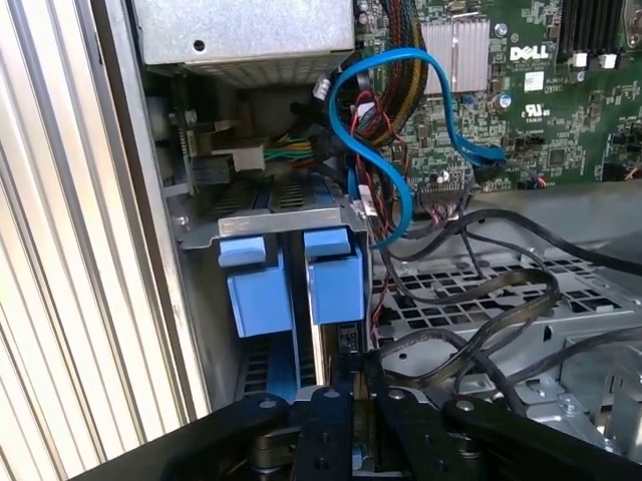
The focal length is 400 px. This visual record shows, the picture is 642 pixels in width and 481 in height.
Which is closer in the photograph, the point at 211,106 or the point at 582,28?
the point at 211,106

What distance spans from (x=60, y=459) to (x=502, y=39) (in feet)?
1.588

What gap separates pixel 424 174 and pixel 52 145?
0.849ft

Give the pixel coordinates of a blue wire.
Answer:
[443, 88]

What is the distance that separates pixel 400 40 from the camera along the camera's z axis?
0.616 ft

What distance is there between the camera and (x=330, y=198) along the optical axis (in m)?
0.169

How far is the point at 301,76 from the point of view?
7.43 inches

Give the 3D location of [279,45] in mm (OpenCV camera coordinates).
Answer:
(-12, -58, 115)

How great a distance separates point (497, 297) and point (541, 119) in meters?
0.128

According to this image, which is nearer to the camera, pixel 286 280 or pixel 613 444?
pixel 286 280

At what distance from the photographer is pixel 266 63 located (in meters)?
0.127

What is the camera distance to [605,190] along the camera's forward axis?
0.309 m

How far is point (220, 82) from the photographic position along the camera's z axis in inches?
6.65

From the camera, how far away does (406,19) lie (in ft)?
0.596

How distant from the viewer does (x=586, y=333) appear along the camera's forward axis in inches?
9.28

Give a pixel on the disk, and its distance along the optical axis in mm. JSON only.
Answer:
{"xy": [345, 337], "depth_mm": 166}

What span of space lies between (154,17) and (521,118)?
249mm

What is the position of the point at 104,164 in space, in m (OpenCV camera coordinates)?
(-0.152, -0.057, 0.279)

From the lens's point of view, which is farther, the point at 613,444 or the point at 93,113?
the point at 93,113

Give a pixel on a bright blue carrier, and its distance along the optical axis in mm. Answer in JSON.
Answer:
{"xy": [335, 278], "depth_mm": 151}
